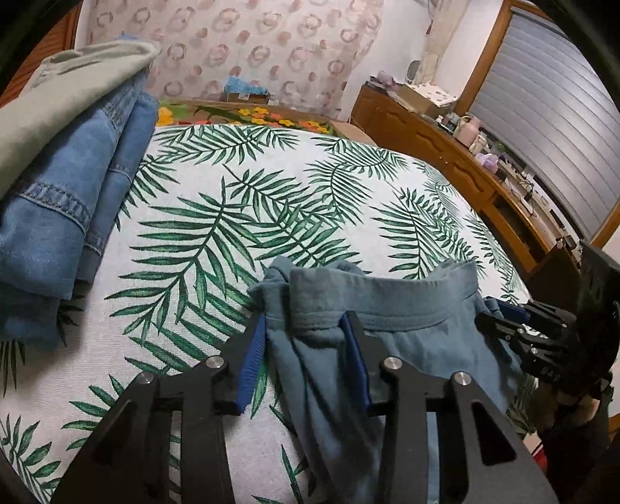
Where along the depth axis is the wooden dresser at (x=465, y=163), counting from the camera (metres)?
Roughly 1.081 m.
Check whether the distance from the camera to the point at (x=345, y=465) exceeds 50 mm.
Yes.
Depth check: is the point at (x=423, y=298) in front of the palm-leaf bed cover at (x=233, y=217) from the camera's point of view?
Yes.
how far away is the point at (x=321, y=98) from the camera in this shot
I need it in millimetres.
Roughly 1693 mm.
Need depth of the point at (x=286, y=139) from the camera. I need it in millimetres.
Roughly 268 mm.
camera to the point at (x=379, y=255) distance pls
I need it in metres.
Roughly 0.190 m.
